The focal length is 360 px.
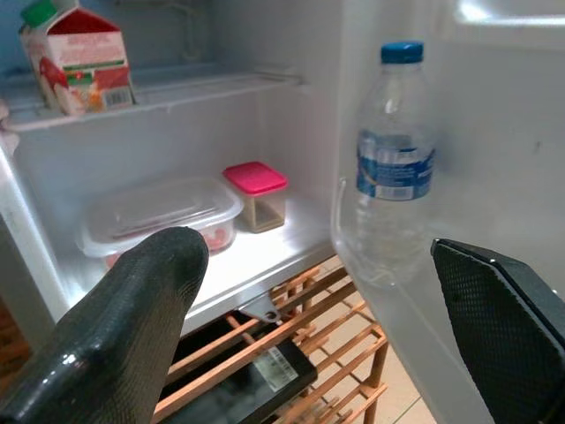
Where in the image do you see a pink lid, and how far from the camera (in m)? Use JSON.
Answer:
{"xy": [257, 192], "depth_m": 0.466}

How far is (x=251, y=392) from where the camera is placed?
1.663ft

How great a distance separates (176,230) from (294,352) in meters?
0.52

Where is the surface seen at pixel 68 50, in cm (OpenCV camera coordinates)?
(-19.5, -14.5, 32.0)

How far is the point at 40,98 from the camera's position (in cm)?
37.5

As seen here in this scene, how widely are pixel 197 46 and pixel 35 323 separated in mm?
499

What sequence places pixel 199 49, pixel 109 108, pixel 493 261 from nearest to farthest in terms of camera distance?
1. pixel 493 261
2. pixel 109 108
3. pixel 199 49

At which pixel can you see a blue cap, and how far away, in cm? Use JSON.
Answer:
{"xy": [403, 53], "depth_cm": 29.6}

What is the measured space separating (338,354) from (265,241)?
23.9 cm

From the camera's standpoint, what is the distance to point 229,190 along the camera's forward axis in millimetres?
484

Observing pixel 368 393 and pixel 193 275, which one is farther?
pixel 368 393

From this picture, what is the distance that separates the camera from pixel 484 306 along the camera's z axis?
78mm

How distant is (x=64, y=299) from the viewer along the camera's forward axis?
290 mm

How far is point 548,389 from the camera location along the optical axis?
0.06 m

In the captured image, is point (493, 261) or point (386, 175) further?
point (386, 175)

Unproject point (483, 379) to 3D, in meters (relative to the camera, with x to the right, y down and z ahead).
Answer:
(0.043, 0.037, 0.079)

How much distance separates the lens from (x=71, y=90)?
0.33m

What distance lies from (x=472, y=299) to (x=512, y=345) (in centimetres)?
1.5

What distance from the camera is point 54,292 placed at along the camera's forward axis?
27.8 cm

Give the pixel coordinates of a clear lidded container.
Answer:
(159, 212)
